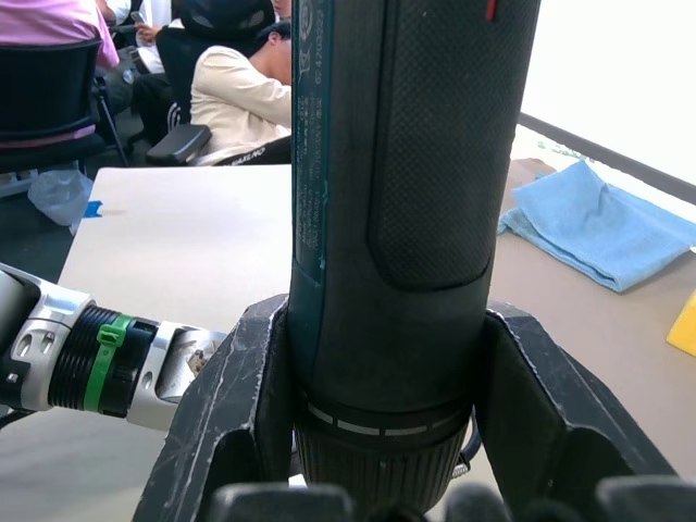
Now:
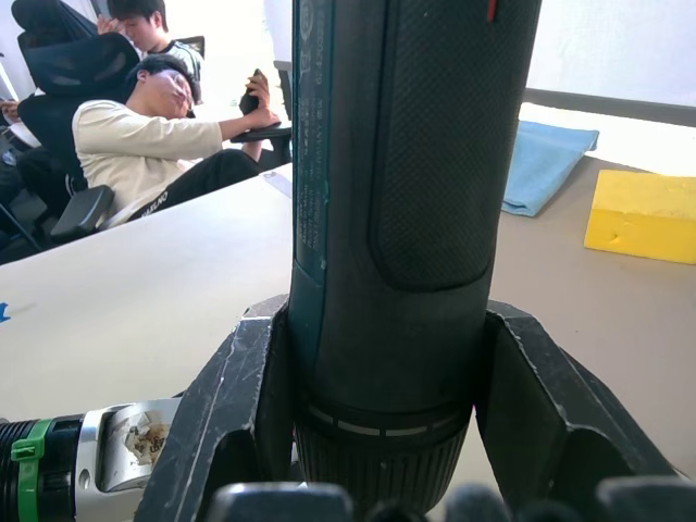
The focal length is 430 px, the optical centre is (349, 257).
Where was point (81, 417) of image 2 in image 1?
[156, 324]
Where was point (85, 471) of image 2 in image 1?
[149, 373]
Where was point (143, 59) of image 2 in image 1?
[279, 21]
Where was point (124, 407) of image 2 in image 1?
[194, 329]
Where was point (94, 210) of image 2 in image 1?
[190, 145]
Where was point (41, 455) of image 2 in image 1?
[120, 344]
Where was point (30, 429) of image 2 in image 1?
[114, 319]
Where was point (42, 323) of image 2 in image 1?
[125, 230]
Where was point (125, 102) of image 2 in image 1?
[249, 57]
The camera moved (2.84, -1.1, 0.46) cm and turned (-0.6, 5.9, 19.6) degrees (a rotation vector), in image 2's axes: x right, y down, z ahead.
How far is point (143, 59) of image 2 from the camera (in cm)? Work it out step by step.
Same point in image 1: (279, 21)
Lens distortion: small
Without the rotation = (279, 21) rotated by (0.6, -5.9, -19.6) degrees = (153, 54)
Shift in x = 153 - 143 = 10 px
Pixels from centre = 153 - 349 = -196 px
Depth = (focal length * move right - pixels from centre * move ahead) / shift = (430 * 2.84 - (-196) * 0.46) / 10 = (1221.2 - (-90.16)) / 10 = 1311.36 / 10 = 131.1 cm
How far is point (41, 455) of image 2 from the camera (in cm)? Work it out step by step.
Same point in image 1: (120, 344)
Lens distortion: small
Without the rotation = (120, 344) rotated by (0.6, -5.9, -19.6) degrees = (107, 428)
Shift in x = 107 - 41 = 66 px
Pixels from centre = 107 - 349 = -242 px
Depth = (focal length * move right - pixels from centre * move ahead) / shift = (430 * 2.84 - (-242) * 0.46) / 66 = (1221.2 - (-111.32)) / 66 = 1332.52 / 66 = 20.2 cm
